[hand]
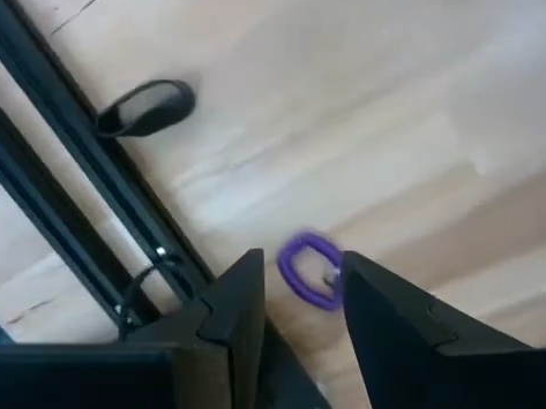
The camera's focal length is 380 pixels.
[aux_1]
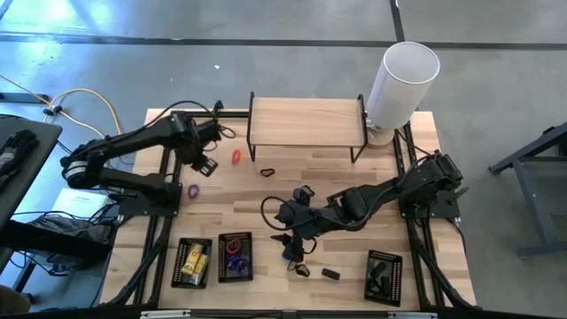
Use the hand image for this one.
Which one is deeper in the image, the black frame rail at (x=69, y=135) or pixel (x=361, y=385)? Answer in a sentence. The farther one is pixel (x=361, y=385).
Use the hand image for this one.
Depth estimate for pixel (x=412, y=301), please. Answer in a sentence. It's roughly 7.3 centimetres from the lens.
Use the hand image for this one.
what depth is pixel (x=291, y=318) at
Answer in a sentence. Its depth is about 26.3 centimetres.
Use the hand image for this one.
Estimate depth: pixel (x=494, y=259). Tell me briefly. 22.9 centimetres, roughly.
